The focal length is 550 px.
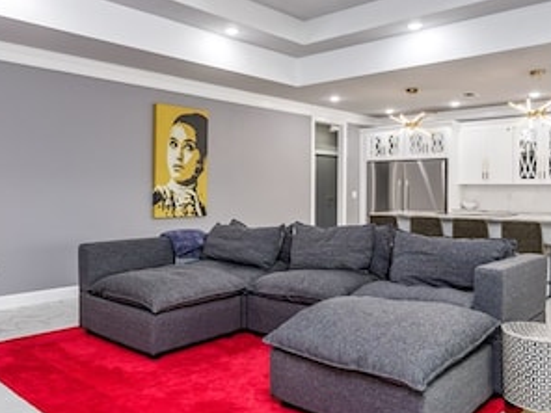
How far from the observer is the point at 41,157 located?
5353mm

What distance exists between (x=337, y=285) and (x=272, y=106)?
4363 millimetres

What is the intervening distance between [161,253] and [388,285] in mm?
2025

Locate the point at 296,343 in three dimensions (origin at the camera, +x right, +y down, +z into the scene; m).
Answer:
(0.10, 0.69, 2.86)

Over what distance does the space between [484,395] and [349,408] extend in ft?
2.77

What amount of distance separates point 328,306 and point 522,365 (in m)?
0.99

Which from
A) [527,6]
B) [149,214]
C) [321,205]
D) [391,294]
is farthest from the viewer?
[321,205]

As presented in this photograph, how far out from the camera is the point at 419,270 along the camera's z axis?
392 centimetres

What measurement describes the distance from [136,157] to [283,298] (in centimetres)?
291

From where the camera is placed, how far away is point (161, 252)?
4.86 metres

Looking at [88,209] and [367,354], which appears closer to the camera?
[367,354]

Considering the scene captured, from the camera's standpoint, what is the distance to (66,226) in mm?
5589

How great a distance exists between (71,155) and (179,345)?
8.84ft

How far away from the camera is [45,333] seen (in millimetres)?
4316

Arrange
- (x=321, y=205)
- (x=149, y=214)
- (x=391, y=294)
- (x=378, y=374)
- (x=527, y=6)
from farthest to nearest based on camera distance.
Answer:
(x=321, y=205) → (x=149, y=214) → (x=527, y=6) → (x=391, y=294) → (x=378, y=374)

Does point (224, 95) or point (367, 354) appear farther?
point (224, 95)

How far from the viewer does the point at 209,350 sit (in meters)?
3.94

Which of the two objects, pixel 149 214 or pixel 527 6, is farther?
pixel 149 214

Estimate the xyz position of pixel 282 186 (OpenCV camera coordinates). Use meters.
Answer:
(0.07, -0.29, 8.12)

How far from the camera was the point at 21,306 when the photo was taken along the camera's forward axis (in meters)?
5.22

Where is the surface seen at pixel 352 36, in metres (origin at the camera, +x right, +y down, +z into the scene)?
(0.80, -1.80, 5.85)

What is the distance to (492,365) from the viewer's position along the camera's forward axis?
3.14 metres

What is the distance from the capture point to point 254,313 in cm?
433
